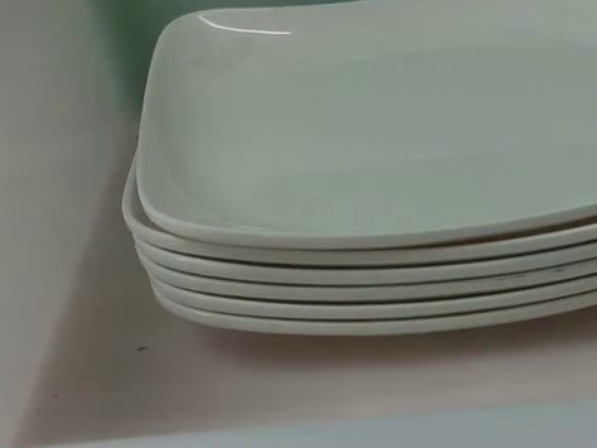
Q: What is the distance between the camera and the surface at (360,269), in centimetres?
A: 37.5 cm.
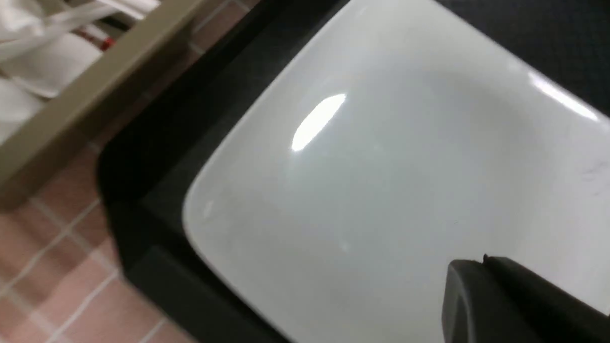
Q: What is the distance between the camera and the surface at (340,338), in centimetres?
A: 25.5 cm.
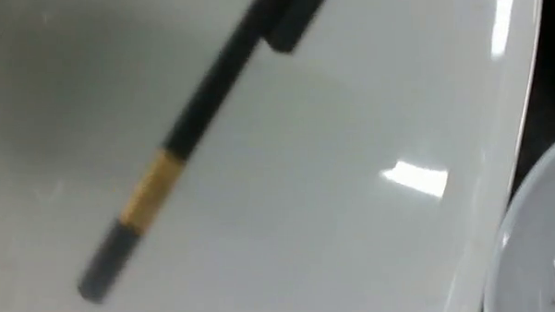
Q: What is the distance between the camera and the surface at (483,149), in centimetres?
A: 35.7 cm.
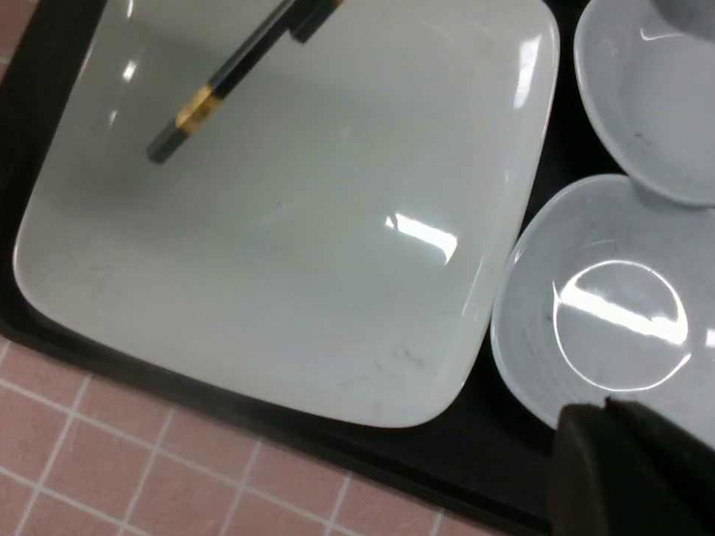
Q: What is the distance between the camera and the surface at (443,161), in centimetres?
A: 35.6 cm.
